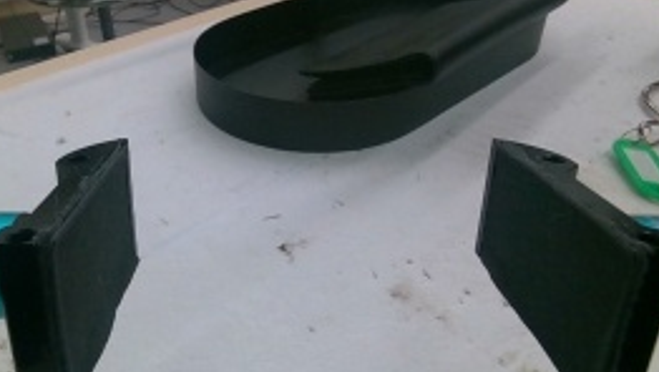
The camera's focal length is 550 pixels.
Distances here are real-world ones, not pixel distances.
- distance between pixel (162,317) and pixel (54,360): 0.132 m
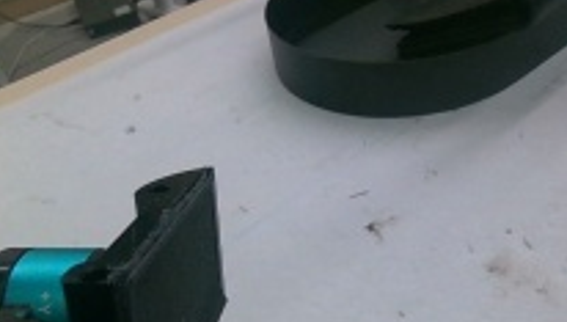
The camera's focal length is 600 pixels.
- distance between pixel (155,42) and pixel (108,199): 0.162 m
